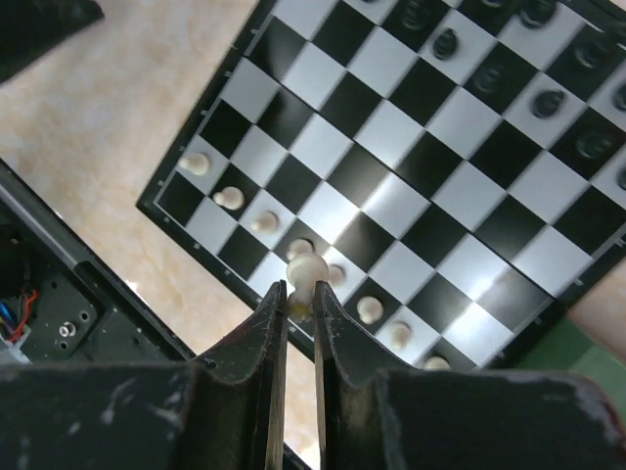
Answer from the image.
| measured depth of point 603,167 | 219 millimetres |
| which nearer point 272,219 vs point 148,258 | point 272,219 |
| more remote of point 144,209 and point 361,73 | point 144,209 |
